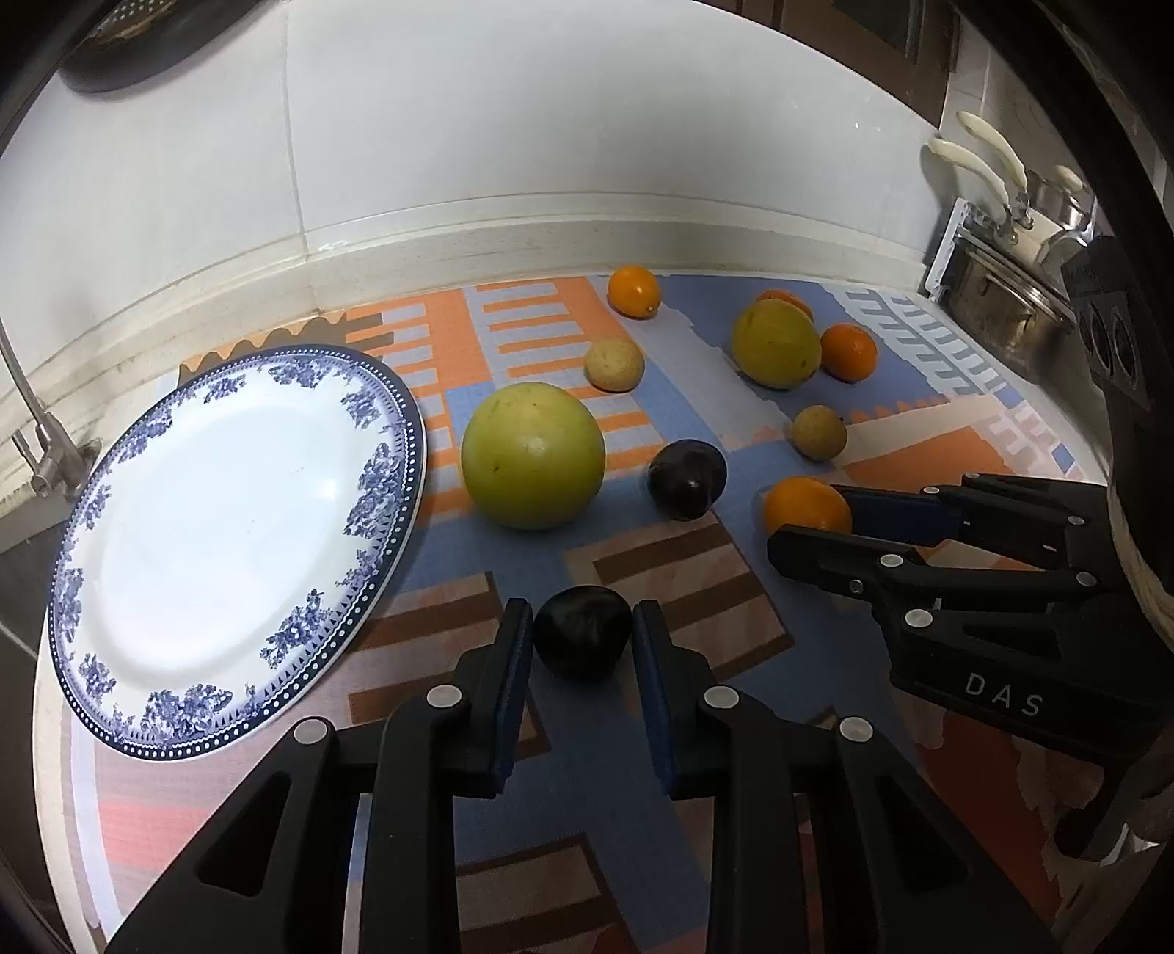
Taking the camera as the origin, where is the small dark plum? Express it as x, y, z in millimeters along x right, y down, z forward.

(0, 37, 115)

